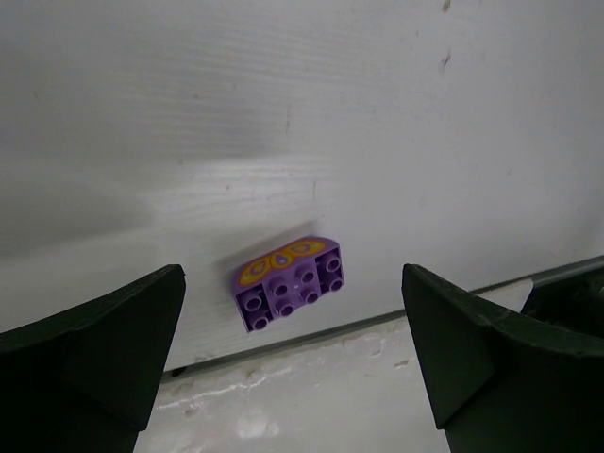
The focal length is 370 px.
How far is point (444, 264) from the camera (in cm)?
29.7
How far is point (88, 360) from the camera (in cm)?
8.6
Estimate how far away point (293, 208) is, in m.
0.200
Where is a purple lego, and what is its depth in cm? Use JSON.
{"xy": [288, 278], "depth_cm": 19.6}
